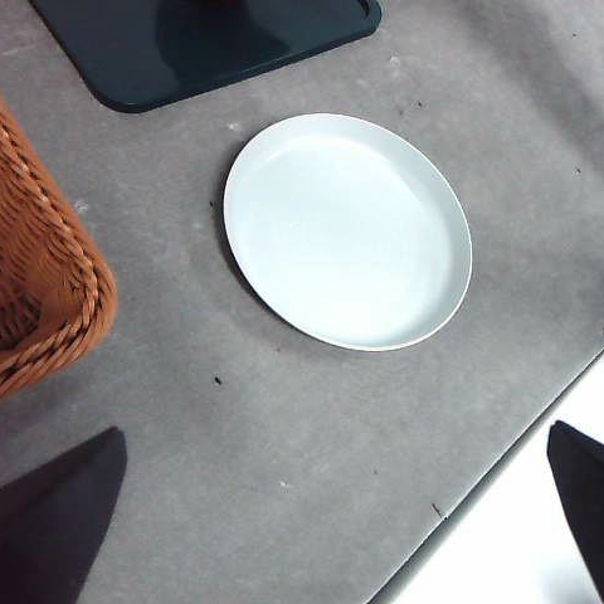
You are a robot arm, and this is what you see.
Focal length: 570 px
Operator: If this photo were flipped left-to-right, on which side would the tray at (180,52) appear, right or left? Return JSON.
Robot: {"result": "right"}
Operator: After a top-bottom mirror of this image, would the part of the tray at (180,52) sit in the left or right half? Return JSON.
Robot: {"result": "left"}
